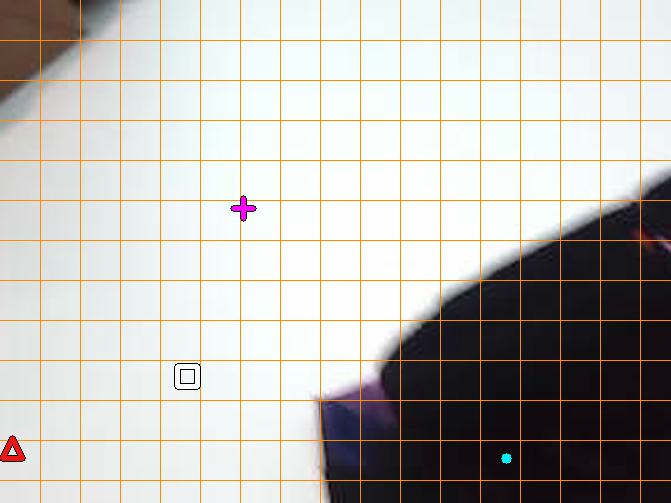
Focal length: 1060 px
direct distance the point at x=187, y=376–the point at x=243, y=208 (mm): 112
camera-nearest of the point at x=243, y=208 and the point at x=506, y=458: point at x=506, y=458
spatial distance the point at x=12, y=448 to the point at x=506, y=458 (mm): 272
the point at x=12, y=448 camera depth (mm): 526
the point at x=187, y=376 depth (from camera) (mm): 519
